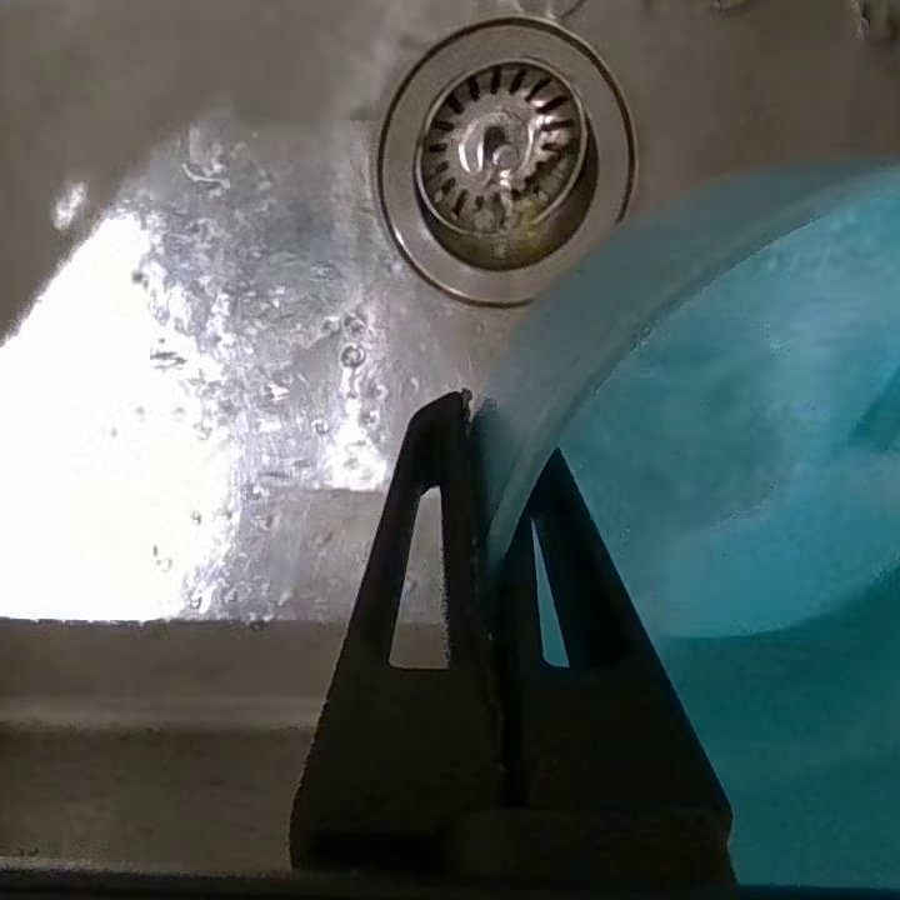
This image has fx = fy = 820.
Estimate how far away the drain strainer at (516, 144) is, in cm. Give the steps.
Physical size: about 11.4 cm
Endpoints: (398, 244), (604, 71)
Size in pixels = sqrt((604 - 398)^2 + (244 - 71)^2) = 269 px
Depth = focal length * physical size / size in pixels = 820 * 11.4 / 269 = 34.8 cm
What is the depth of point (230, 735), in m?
0.36
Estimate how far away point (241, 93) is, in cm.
30.8
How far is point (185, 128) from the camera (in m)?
0.31
